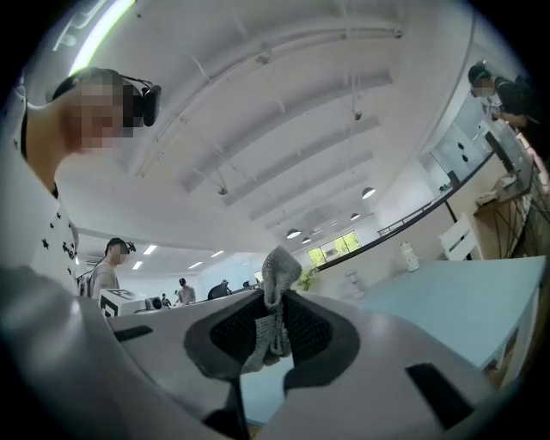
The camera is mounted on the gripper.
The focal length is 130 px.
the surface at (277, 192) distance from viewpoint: 4.4 m.
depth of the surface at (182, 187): 2.7 m.
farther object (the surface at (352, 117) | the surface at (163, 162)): The surface at (352, 117).
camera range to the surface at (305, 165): 3.7 m.
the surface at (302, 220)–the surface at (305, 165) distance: 3.0 m.
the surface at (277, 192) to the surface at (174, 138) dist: 3.4 m.
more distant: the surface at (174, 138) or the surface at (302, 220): The surface at (302, 220).
